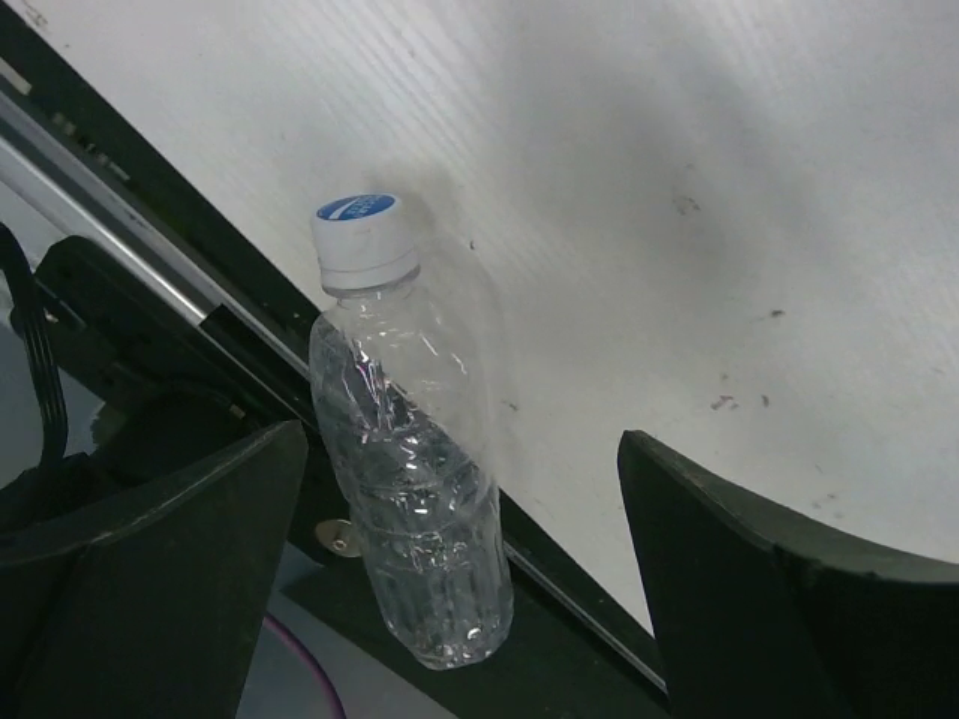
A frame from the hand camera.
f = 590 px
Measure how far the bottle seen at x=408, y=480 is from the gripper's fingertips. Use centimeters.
7.1 centimetres

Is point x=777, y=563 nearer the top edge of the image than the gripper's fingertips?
no

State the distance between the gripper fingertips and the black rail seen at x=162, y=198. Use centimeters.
16.6 centimetres

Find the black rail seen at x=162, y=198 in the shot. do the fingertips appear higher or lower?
lower

